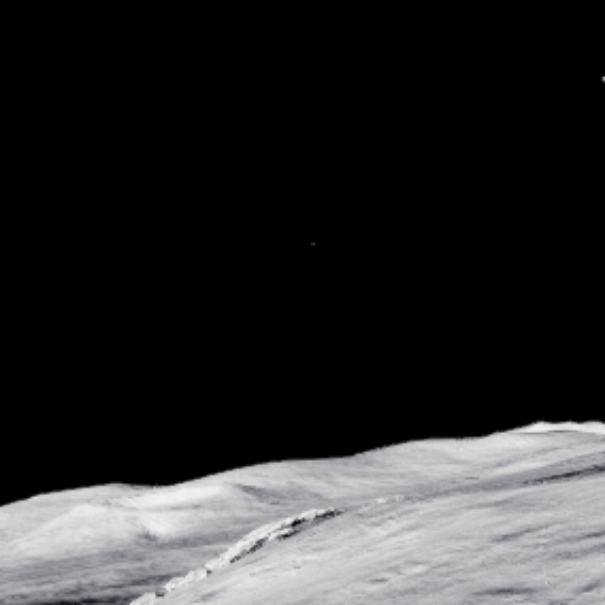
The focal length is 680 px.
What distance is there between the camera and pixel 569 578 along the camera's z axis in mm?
9349

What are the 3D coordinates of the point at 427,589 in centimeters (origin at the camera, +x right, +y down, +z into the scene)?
(223, 516, 1137)

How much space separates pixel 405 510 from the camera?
18097 mm

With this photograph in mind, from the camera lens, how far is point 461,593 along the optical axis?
1034cm

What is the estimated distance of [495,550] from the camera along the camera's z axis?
1218 cm

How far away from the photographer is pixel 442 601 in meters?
10.2

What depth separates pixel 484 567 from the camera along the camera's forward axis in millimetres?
11474

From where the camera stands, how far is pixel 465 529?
1424cm

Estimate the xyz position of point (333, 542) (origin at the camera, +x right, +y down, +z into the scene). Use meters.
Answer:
(0.91, 6.76, 18.01)

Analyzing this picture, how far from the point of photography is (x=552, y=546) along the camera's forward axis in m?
11.3

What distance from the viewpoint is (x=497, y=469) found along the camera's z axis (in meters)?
36.0

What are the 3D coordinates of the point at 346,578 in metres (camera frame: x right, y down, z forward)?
(0.98, 6.04, 13.94)
